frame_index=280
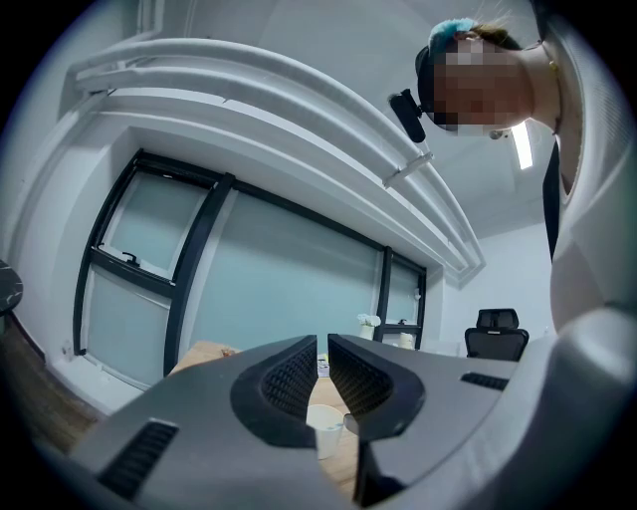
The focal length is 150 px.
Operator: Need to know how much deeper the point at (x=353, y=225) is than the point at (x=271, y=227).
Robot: Around 23.9 centimeters.
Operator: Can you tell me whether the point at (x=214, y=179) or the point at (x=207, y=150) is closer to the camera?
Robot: The point at (x=207, y=150).
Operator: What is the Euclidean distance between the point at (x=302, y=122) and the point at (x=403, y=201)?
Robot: Around 104.1 centimeters.
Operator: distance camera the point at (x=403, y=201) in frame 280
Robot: Around 121.4 centimeters.
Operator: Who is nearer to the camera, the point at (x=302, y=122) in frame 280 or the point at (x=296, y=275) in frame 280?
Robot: The point at (x=302, y=122) in frame 280.
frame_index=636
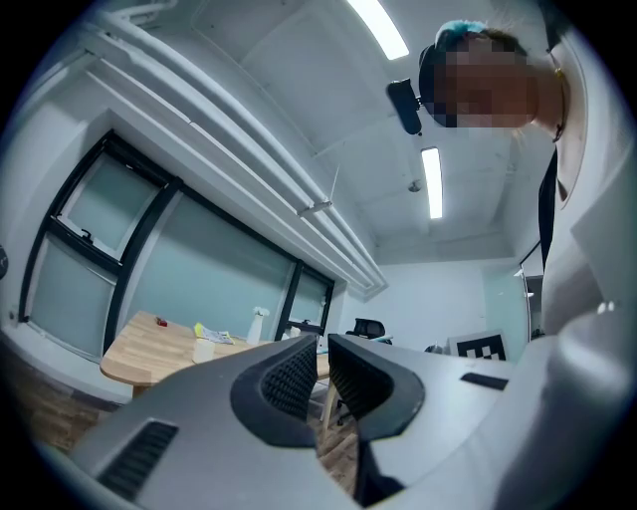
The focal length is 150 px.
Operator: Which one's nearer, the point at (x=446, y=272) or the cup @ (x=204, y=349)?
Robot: The cup @ (x=204, y=349).
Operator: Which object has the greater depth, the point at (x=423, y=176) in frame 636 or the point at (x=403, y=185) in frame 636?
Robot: The point at (x=403, y=185) in frame 636.
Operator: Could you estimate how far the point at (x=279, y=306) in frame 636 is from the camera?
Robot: Around 182.0 centimeters.
